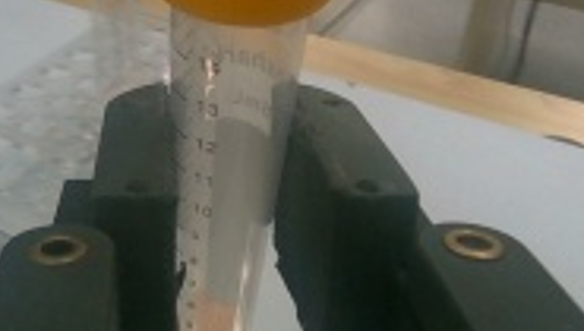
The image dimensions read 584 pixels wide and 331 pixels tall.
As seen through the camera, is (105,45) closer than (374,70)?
Yes

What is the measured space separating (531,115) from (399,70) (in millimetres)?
108

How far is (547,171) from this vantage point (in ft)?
1.519

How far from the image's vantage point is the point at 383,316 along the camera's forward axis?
82 millimetres

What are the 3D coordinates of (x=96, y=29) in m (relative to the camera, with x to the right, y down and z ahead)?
(-0.117, -0.081, 0.395)

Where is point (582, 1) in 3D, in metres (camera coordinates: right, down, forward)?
(0.599, -0.347, 1.555)

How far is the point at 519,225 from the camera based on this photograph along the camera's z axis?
41.7 centimetres

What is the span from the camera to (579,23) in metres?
2.336

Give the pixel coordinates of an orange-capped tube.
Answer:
(235, 89)

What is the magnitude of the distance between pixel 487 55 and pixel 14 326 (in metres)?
1.983

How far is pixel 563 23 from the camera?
2328 mm

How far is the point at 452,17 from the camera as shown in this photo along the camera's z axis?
2345mm

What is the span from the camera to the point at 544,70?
2.052 m

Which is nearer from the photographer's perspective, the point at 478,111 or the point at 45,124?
the point at 45,124

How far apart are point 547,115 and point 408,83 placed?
105 mm

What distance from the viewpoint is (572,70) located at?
2068mm

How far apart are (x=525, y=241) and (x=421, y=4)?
6.981 feet

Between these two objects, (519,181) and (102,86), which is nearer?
(102,86)
